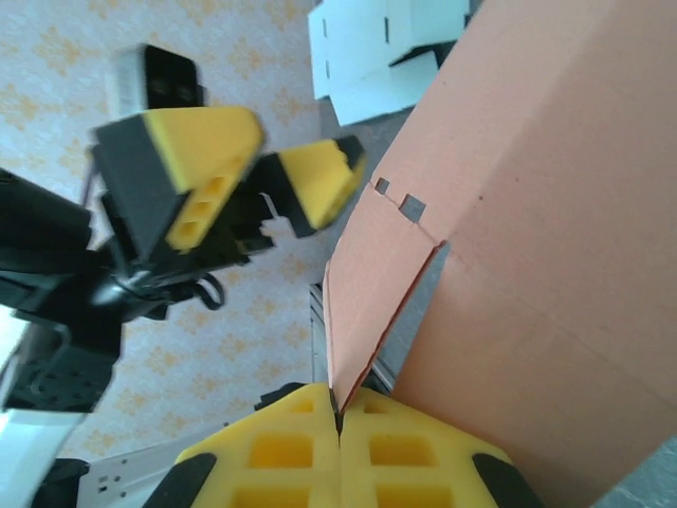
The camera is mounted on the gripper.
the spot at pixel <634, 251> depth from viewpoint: 67 millimetres
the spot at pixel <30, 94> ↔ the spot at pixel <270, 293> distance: 458 millimetres
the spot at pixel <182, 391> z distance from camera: 756 millimetres
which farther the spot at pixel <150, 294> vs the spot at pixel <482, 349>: the spot at pixel <150, 294>
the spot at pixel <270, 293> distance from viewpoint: 760 millimetres
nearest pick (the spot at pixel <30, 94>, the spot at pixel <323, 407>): the spot at pixel <323, 407>
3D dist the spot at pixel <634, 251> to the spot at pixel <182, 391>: 811 millimetres
